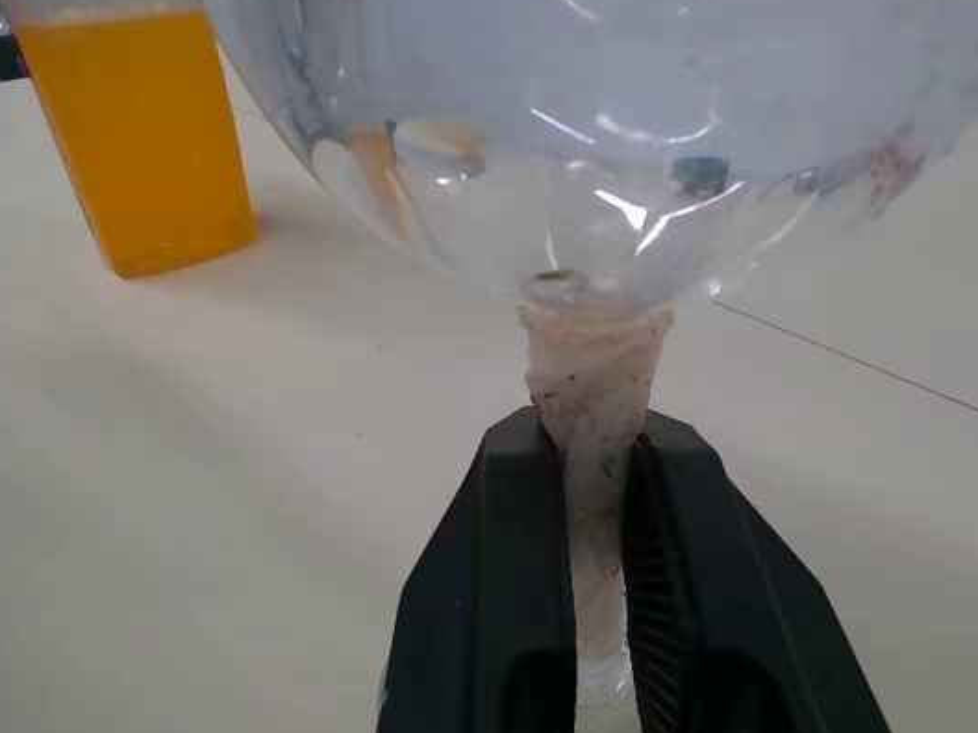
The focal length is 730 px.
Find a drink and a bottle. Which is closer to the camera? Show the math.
Drink: at (147, 215), depth: about 25.6 cm
Bottle: at (104, 15), depth: about 22.8 cm
Compare the depths: 22.8 < 25.6
Closer: bottle
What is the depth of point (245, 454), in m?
0.175
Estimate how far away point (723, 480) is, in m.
0.075
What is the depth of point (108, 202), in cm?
24.9
